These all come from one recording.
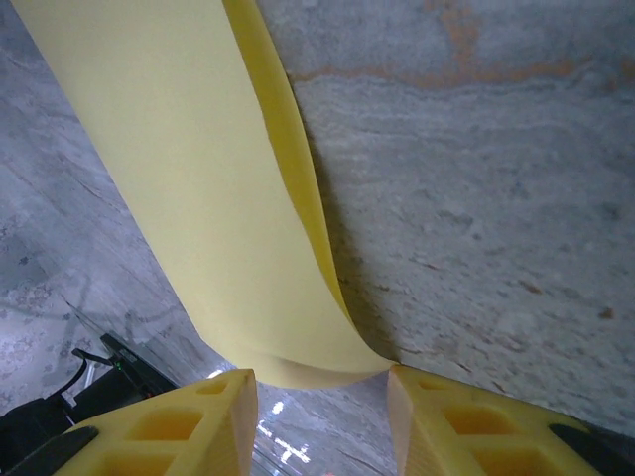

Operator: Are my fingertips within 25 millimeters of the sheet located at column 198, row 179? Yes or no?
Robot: No
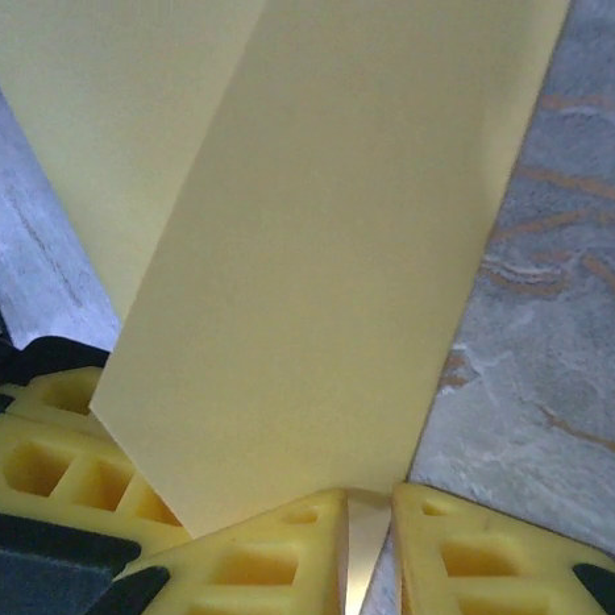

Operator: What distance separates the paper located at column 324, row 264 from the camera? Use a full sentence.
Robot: From the lens, the paper located at column 324, row 264 is about 78 millimeters away.
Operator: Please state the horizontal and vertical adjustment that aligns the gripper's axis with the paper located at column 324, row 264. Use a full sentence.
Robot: Before approaching the paper located at column 324, row 264, the arm must first move 7 millimeters left and 46 millimeters up.
